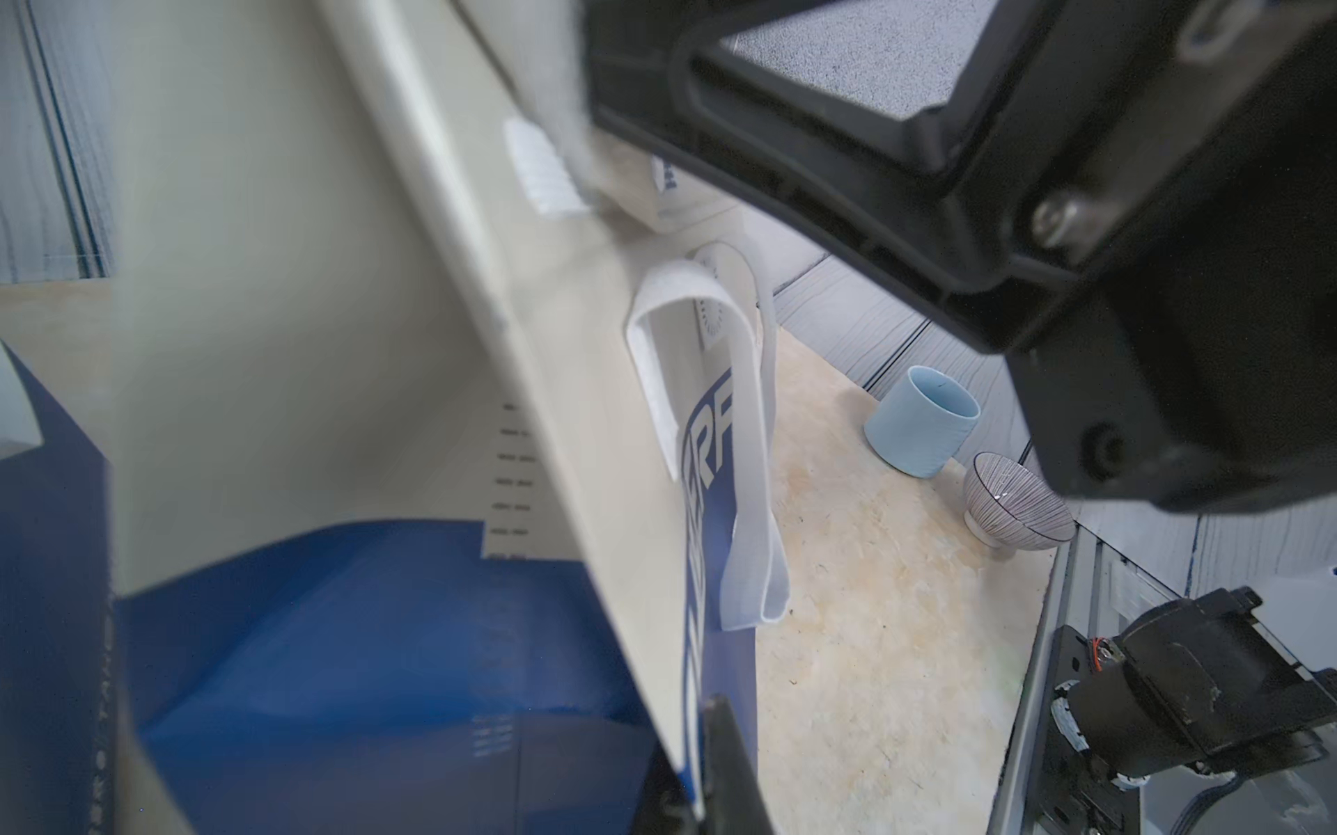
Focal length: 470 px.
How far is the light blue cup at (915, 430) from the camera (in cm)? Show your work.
Physical size ≈ 12.0 cm
Edges: (890, 464), (953, 380)
Size in pixels = √((953 - 890)² + (464 - 380)²) = 105 px
Distance from the camera = focal length × physical size / size in pixels = 470 × 12.0 / 105 = 53.7 cm
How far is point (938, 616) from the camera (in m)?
0.41
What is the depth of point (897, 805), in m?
0.29
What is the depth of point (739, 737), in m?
0.08
